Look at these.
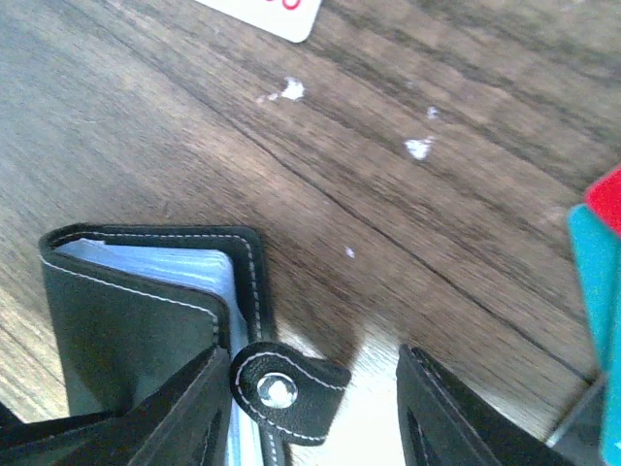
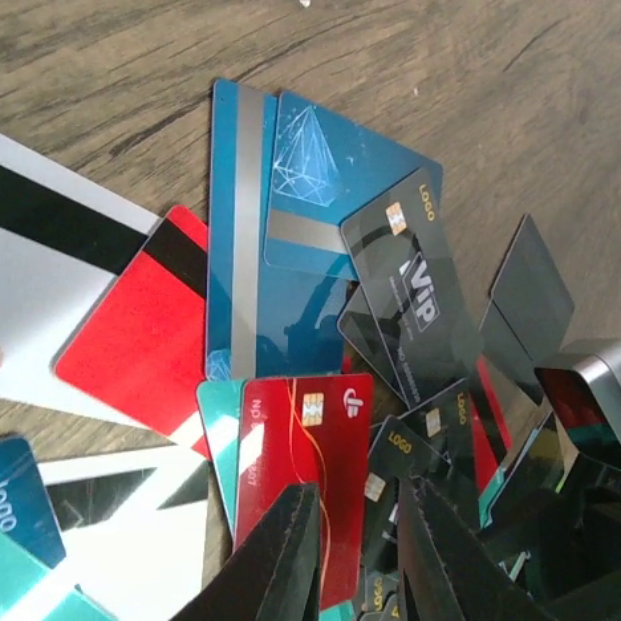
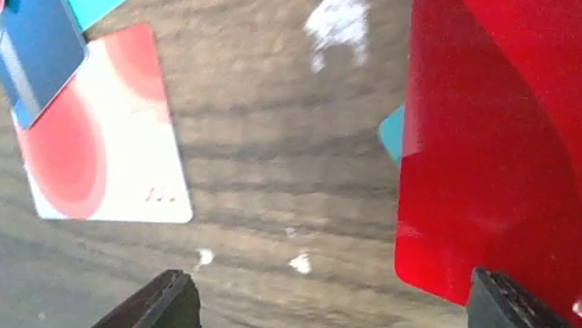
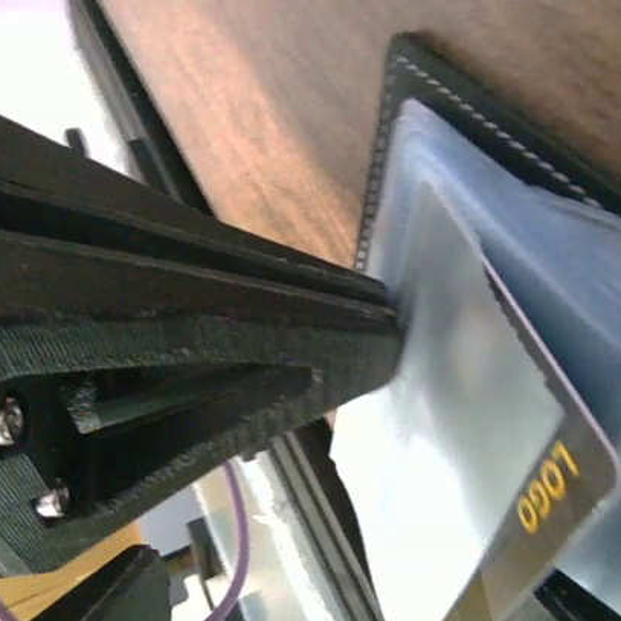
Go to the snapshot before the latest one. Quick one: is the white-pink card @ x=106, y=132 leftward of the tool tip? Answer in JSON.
{"value": true}
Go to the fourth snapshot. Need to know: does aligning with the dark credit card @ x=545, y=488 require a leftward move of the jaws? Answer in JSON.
{"value": false}
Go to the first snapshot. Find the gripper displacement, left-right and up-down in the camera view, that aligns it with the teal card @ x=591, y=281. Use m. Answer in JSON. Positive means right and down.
{"right_m": 0.058, "down_m": -0.029}
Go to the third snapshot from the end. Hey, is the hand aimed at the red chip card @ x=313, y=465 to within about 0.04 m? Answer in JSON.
{"value": false}
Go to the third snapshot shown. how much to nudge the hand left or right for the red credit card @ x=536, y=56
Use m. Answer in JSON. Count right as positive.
{"right_m": 0.031}
